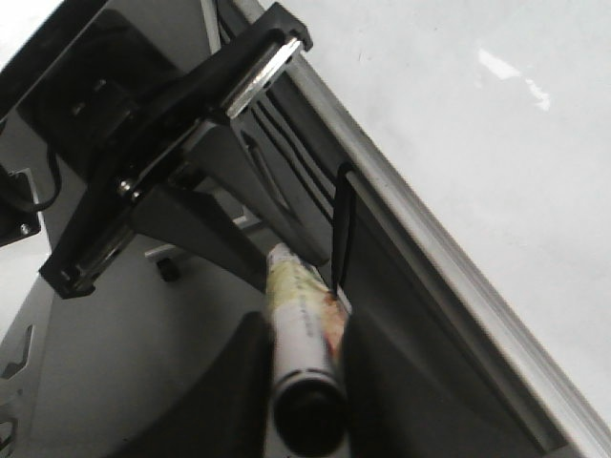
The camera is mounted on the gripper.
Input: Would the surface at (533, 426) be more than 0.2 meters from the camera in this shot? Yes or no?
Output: yes
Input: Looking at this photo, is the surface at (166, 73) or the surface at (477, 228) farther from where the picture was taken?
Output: the surface at (477, 228)
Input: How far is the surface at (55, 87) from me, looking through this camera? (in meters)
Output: approximately 0.186 meters
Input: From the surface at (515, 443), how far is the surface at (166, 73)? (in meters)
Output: approximately 0.173 meters
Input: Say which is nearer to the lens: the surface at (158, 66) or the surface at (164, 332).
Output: the surface at (158, 66)
